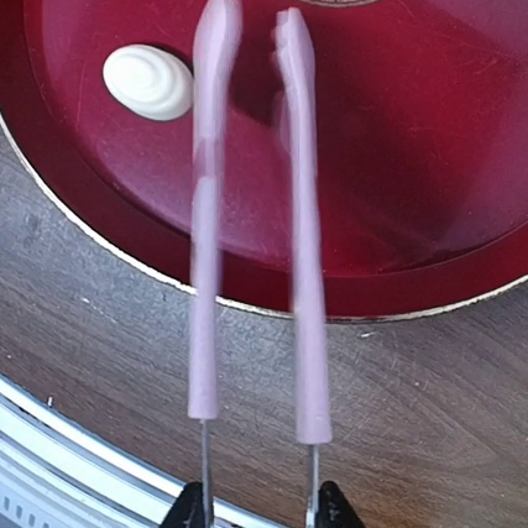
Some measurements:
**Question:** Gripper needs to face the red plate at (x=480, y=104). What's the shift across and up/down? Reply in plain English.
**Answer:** The end effector points straight at the red plate at (x=480, y=104) after shifting 3.4 in to the right and 3.6 in up.

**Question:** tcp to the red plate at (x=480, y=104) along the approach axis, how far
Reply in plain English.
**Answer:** The red plate at (x=480, y=104) lies ahead of the gripper tips, along the gripper axis, by 3.6 in.

